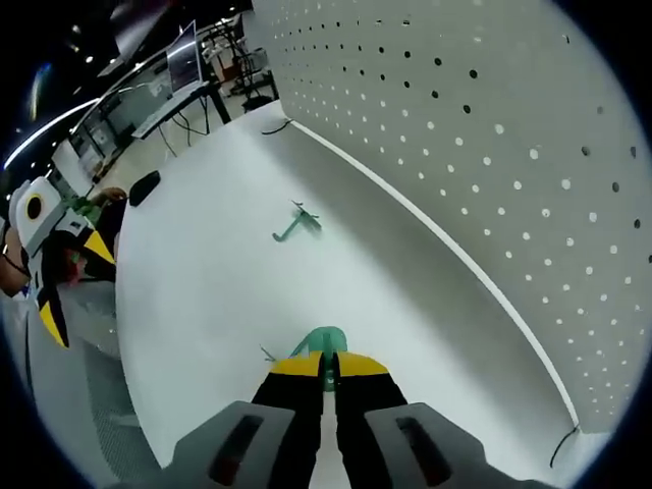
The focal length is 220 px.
Need the closer of the spot at pixel x=468, y=171 and the white bench located at x=204, y=285 to the camera.
A. the spot at pixel x=468, y=171 B. the white bench located at x=204, y=285
=> A
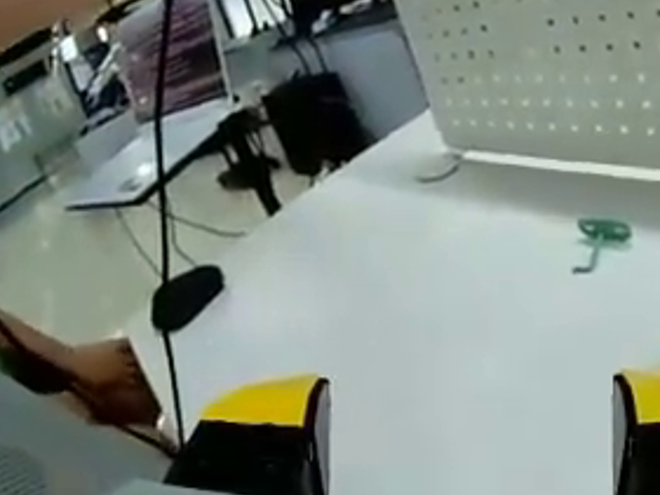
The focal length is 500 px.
Need the closer of the spot at pixel x=299, y=212 and the spot at pixel x=597, y=83 to the camera.
A. the spot at pixel x=597, y=83 B. the spot at pixel x=299, y=212
=> A
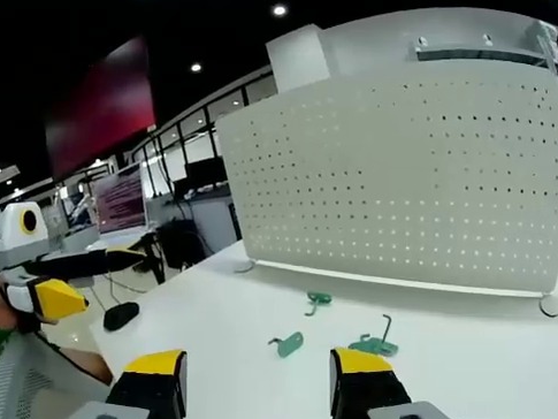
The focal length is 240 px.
Need the closer of the white perforated mounting plate located at x=404, y=173 and the spot at pixel x=205, y=410 to the camera.
A. the white perforated mounting plate located at x=404, y=173 B. the spot at pixel x=205, y=410
=> B
